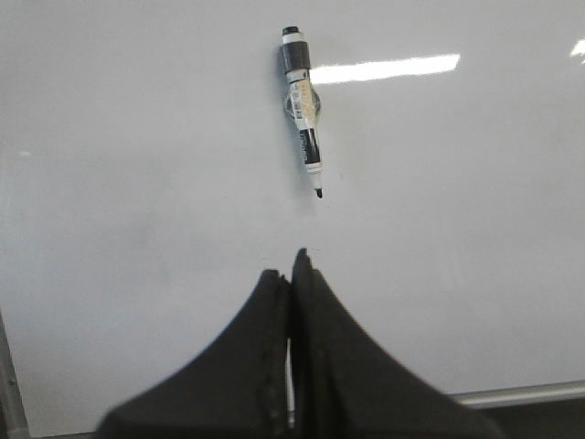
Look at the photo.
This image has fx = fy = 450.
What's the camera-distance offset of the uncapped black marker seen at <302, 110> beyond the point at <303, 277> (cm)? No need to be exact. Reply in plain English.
The uncapped black marker seen at <302, 110> is farther by 25 cm.

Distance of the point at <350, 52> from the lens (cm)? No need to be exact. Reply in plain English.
Somewhere near 37 cm.

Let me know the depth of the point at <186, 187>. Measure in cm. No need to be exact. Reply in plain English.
Close to 39 cm.

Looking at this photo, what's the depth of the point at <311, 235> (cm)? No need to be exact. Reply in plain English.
The camera is 40 cm from the point at <311, 235>.

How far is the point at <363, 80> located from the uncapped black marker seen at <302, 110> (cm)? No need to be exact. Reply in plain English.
Best guess: 6 cm.

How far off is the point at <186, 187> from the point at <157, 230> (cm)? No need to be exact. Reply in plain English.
My estimate is 5 cm.

